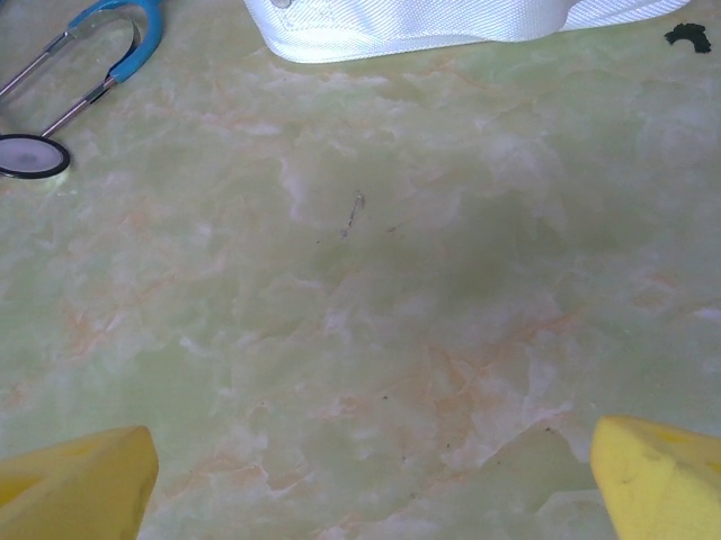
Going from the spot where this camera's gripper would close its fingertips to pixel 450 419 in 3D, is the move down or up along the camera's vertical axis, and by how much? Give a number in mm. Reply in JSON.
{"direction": "down", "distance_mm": 28}

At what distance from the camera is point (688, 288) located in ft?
0.603

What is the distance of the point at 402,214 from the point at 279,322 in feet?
0.271

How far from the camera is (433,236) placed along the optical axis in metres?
0.216

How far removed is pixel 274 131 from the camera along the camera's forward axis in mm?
258

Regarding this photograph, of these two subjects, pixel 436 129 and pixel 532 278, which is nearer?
pixel 532 278

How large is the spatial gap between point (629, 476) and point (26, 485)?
10.4 centimetres

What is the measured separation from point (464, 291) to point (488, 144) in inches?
3.12

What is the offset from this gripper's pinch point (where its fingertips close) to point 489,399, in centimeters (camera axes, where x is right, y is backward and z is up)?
(5.2, -9.5, -1.9)

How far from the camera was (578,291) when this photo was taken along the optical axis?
193mm

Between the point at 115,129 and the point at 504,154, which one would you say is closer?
the point at 504,154

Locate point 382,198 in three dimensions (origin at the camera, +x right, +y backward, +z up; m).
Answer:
(0.010, -0.228, 0.038)

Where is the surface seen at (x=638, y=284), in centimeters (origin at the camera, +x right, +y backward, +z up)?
(11.9, -18.9, -0.6)

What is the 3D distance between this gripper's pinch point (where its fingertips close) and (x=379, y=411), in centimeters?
10.7

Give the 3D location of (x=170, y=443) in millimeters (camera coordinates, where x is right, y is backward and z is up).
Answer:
(-95, -213, -85)

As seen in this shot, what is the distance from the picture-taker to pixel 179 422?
0.216m

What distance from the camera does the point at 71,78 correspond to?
31.4 cm

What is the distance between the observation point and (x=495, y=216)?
0.212 metres

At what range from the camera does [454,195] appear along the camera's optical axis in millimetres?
220

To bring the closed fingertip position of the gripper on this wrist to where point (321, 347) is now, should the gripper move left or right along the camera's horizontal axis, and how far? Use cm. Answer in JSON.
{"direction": "left", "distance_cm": 2.2}

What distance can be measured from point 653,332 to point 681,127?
0.330 ft

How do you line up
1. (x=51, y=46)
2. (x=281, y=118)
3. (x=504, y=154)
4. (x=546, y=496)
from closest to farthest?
(x=546, y=496)
(x=504, y=154)
(x=281, y=118)
(x=51, y=46)

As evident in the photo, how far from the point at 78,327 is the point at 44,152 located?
0.123 m

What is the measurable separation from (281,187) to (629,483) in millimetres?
208

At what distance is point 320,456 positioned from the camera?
0.196 m

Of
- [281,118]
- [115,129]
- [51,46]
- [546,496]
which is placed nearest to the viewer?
[546,496]

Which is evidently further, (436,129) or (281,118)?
(281,118)
